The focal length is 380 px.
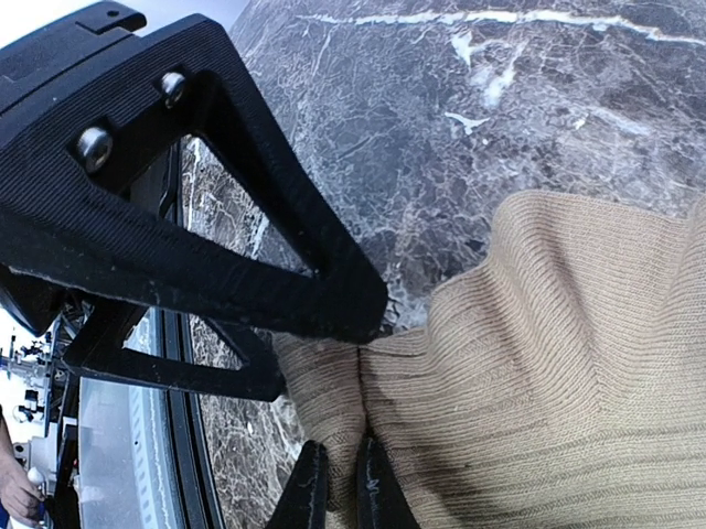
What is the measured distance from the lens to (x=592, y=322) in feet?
0.21

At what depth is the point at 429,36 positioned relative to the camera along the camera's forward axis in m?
0.13

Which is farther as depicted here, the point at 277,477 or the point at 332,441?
the point at 277,477

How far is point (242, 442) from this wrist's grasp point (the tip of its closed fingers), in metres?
0.07

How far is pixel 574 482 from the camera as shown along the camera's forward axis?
0.186 feet

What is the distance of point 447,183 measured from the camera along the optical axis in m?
0.11

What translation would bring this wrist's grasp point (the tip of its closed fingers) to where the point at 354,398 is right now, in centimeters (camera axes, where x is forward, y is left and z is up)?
(0.4, -0.3, 1.6)

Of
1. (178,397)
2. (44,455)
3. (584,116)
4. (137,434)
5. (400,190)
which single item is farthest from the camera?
(44,455)

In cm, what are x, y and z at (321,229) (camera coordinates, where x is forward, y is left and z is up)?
(7.8, 0.4, 0.7)

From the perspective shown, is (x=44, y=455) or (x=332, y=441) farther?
(x=44, y=455)

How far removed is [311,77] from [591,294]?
183 mm

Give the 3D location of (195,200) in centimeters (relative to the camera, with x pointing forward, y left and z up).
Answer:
(27.8, 11.5, 5.1)

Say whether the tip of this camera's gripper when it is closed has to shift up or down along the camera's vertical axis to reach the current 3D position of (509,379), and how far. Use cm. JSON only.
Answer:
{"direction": "up", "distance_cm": 2.7}

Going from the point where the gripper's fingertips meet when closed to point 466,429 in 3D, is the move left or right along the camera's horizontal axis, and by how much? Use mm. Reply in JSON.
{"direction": "right", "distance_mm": 28}

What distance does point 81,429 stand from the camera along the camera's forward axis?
18.72 inches

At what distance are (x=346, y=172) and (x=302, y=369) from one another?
0.254 ft

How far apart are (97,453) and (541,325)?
0.48 metres

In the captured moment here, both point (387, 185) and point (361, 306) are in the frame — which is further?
point (387, 185)

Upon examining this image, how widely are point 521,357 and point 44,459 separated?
0.94 metres

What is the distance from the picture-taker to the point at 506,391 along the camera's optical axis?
0.07m

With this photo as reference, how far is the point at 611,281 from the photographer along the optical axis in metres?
0.06

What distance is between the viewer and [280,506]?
6.2cm

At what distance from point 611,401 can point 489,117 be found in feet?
0.27

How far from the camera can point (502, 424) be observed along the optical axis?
0.236ft

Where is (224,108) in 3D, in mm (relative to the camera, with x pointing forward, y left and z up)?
(67, 23, 31)

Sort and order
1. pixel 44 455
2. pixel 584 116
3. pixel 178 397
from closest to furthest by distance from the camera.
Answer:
pixel 584 116 < pixel 178 397 < pixel 44 455

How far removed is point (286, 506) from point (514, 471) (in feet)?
0.16
